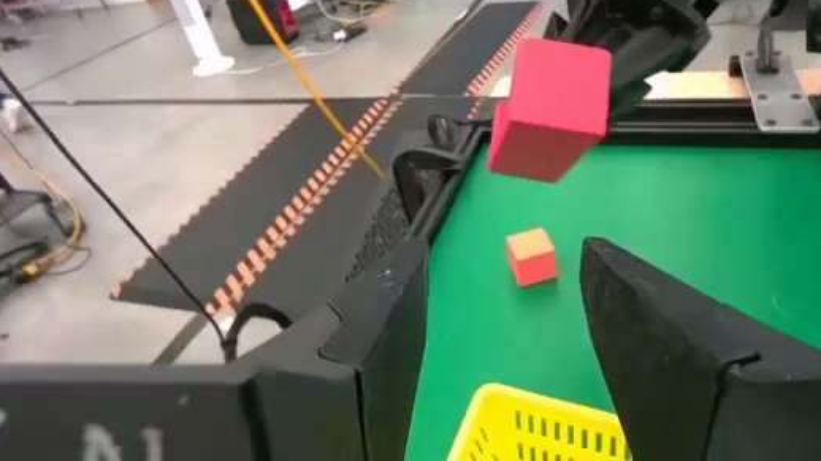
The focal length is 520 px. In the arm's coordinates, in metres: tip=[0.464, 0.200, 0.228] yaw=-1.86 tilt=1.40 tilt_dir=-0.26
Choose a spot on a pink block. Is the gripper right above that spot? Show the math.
Pink block: at (550, 108)
Spot straight below the gripper: below the picture
Error right in the picture ≈ 0.020 m
Error up in the picture ≈ 0.061 m
Picture right, in the arm's axes = (cos(yaw), sin(yaw)) = (cos(-1.86), sin(-1.86)) = (-0.285, -0.958)
Picture up, in the arm's axes = (-sin(yaw), cos(yaw)) = (0.958, -0.285)
Move = error right * picture right + error up * picture up = 0.020 * (-0.285, -0.958) + 0.061 * (0.958, -0.285) = (0.053, -0.037) m
New position = tip + move = (0.464, 0.200) + (0.053, -0.037) = (0.517, 0.163) m
Distance to move = sqrt(0.053^2 + (-0.037)^2) = 0.065 m
Lined up (within 0.02 m)? 0.065 >= 0.02, so no
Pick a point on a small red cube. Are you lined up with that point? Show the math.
Small red cube: at (531, 255)
Spot straight below the gripper: below the picture
Error right in the picture ≈ 0.011 m
Error up in the picture ≈ 0.221 m
Picture right, in the arm's axes = (cos(yaw), sin(yaw)) = (cos(-1.86), sin(-1.86)) = (-0.285, -0.958)
Picture up, in the arm's axes = (-sin(yaw), cos(yaw)) = (0.958, -0.285)
Move = error right * picture right + error up * picture up = 0.011 * (-0.285, -0.958) + 0.221 * (0.958, -0.285) = (0.209, -0.074) m
New position = tip + move = (0.464, 0.200) + (0.209, -0.074) = (0.673, 0.126) m
Distance to move = sqrt(0.209^2 + (-0.074)^2) = 0.222 m
Lined up (within 0.02 m)? 0.222 >= 0.02, so no
